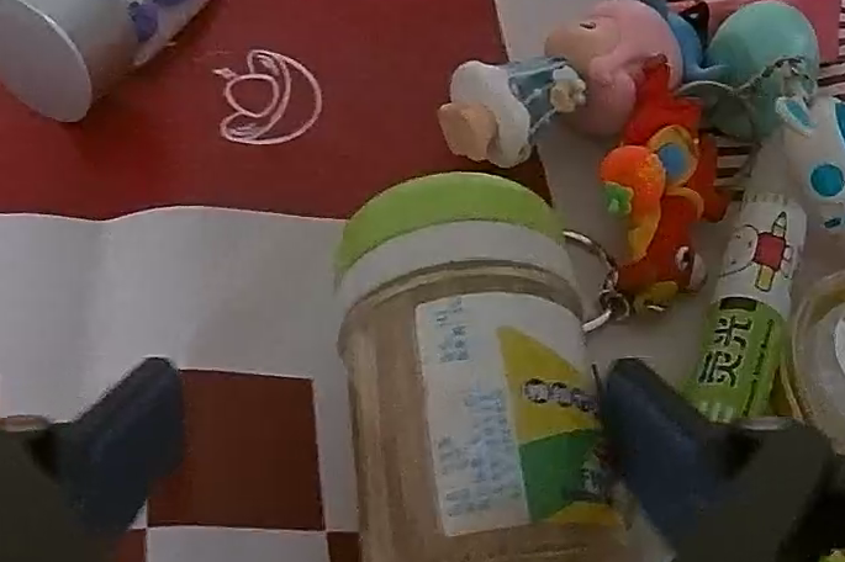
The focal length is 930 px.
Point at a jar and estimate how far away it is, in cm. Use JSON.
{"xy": [480, 449], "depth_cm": 13.0}
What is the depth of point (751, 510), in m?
0.08
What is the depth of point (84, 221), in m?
0.20
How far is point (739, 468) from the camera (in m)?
0.10
